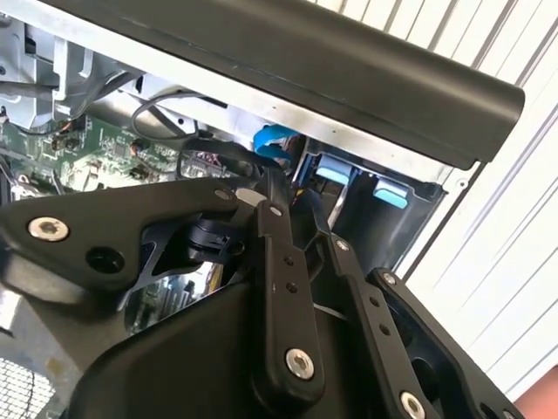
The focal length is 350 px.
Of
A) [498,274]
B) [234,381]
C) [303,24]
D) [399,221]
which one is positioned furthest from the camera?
[498,274]

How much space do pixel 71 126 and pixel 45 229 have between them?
31.4cm

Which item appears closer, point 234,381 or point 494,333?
point 234,381

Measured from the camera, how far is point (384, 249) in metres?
0.216

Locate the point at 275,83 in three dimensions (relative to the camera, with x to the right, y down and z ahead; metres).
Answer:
(-0.001, -0.053, 0.146)

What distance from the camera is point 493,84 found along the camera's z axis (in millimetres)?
138

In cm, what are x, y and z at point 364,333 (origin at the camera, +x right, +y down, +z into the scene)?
(2.1, 3.0, 8.2)

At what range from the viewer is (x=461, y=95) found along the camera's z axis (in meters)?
0.138

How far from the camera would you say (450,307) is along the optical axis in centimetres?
37.1

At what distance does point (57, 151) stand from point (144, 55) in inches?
10.52

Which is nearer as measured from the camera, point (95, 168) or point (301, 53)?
point (301, 53)

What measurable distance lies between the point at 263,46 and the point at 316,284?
96 mm

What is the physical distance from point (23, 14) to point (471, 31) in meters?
0.285

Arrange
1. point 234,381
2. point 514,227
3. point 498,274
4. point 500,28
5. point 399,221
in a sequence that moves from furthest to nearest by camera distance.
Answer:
point 498,274 > point 514,227 > point 500,28 > point 399,221 > point 234,381

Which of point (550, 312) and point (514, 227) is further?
point (550, 312)

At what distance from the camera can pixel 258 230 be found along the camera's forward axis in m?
0.110

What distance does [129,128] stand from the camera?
34.3 centimetres

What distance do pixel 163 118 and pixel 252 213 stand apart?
0.245 m

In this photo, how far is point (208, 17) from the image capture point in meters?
0.138

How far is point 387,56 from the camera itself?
13.7 centimetres

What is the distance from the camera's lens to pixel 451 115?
14.0 cm

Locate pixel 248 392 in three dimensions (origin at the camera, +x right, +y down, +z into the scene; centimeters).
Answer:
(-0.5, 3.4, 6.3)

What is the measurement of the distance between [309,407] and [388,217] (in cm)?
18.1
